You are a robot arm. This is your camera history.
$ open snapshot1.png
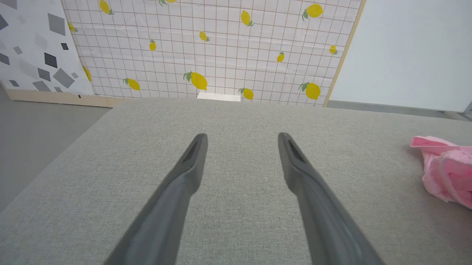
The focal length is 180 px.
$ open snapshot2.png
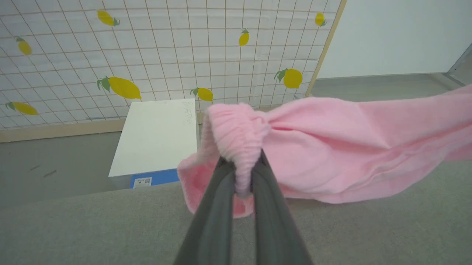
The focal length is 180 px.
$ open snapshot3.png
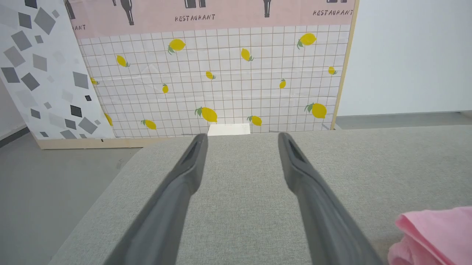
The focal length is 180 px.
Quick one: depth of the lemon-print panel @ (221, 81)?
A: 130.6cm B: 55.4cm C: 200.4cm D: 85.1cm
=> D
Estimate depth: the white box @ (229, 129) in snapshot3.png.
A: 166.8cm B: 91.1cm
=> B
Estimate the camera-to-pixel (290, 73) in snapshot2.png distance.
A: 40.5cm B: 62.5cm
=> B
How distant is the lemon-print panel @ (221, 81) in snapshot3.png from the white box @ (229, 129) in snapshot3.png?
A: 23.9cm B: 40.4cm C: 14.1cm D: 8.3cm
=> A
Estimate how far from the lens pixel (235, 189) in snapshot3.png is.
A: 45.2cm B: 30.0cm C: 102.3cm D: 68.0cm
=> B
